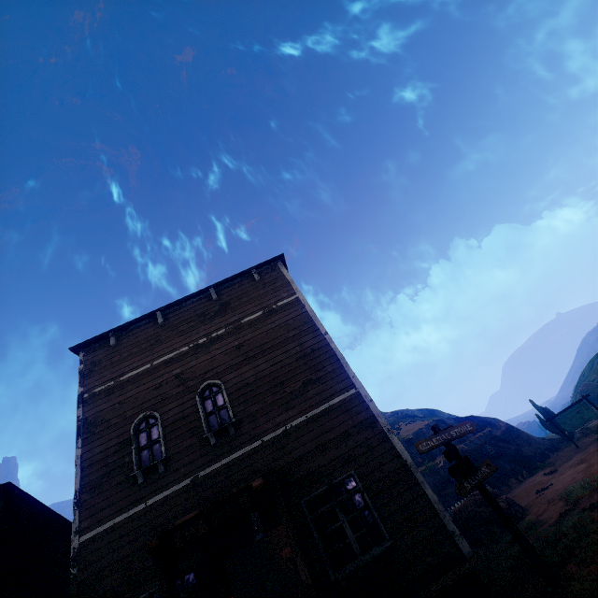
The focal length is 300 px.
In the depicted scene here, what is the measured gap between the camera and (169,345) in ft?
34.1

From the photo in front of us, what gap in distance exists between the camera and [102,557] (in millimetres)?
6898

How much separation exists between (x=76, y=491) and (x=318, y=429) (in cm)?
657

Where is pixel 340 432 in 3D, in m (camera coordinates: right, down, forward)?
(1.08, 3.46, 7.76)

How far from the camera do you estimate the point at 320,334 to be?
9.70 metres

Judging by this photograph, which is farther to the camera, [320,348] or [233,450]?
[320,348]

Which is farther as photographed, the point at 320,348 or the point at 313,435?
the point at 320,348

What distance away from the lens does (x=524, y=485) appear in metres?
17.2

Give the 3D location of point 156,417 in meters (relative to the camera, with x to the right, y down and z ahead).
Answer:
(-4.23, 3.51, 8.87)

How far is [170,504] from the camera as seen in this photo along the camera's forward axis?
736 centimetres

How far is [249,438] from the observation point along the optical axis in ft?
26.3

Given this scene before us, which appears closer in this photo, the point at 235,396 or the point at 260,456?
the point at 260,456

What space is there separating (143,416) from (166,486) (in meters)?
2.20

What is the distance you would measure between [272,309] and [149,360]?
14.6ft

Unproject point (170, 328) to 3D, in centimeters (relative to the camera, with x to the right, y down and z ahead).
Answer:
(-467, 107, 1088)

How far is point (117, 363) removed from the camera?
10.3m

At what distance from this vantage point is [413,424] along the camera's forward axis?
109ft

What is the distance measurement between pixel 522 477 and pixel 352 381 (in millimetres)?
19334

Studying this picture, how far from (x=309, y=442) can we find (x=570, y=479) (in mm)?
13072

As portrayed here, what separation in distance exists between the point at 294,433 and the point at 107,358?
284 inches

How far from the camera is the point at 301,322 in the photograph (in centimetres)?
1009
